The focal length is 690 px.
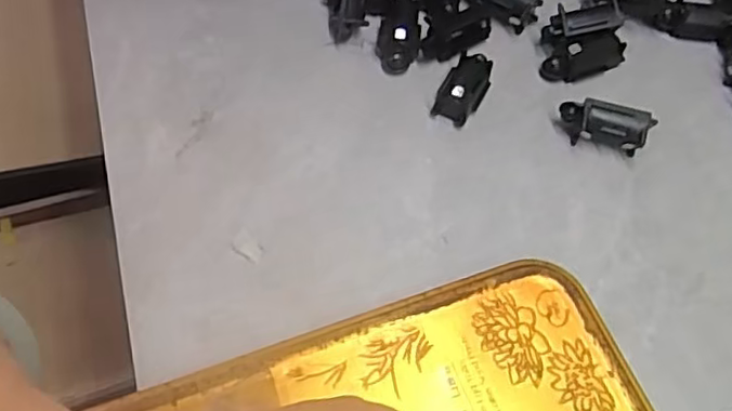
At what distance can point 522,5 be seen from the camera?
0.305m

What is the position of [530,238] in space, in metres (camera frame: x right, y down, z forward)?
(0.062, 0.012, 0.261)

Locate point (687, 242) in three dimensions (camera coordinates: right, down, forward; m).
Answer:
(0.123, 0.014, 0.264)

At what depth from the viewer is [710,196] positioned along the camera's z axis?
0.275 metres

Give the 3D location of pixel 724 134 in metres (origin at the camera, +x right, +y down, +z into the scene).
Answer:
(0.151, -0.030, 0.290)

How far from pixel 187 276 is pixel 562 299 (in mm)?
132

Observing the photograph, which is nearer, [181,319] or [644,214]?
[181,319]

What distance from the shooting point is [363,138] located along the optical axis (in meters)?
0.282

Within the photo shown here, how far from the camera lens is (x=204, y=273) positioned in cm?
24.9

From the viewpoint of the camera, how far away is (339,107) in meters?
0.290

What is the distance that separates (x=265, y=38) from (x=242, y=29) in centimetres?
1.3

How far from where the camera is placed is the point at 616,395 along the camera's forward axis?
221 millimetres

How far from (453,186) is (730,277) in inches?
4.28

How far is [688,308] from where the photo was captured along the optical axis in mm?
252

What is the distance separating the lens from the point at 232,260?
0.826 feet

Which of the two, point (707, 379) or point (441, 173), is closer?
point (707, 379)

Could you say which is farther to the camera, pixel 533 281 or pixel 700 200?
pixel 700 200

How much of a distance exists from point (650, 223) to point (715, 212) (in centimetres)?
2.8

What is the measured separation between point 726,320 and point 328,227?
0.149 m

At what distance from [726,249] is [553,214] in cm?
6.6

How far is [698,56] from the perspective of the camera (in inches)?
12.25
